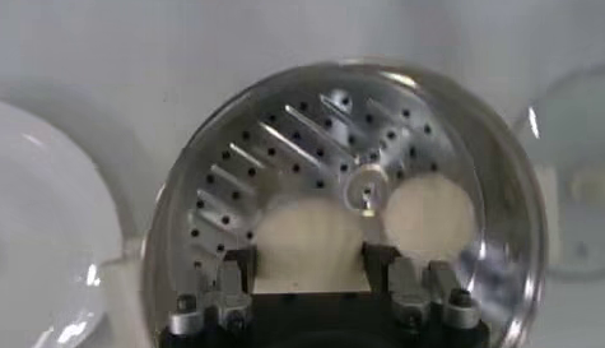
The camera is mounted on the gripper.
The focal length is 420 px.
Operator: Which is the more faraway one, pixel (305, 253) or pixel (60, 159)?
Robot: pixel (60, 159)
Operator: Please compare the held baozi at pixel (310, 236) and pixel (89, 218) and say which is nearer to the camera.
Robot: held baozi at pixel (310, 236)
Operator: Pixel (83, 5) and the held baozi at pixel (310, 236): distance in centimetres? Number only.
Robot: 36.7
Operator: Depth ordering question: pixel (539, 224) in front of pixel (57, 1) relative to the camera? Answer yes or no.
Robot: yes
Operator: How far is pixel (287, 36) from me, looking through this camera in centimetres? Number only.
Robot: 45.6
Operator: Please report the distance between the lens and pixel (83, 5). Give it in centimetres. Number only.
Robot: 42.6
Operator: For the log: distance between pixel (305, 253) and pixel (287, 36) in centimetres? Number only.
Robot: 30.3
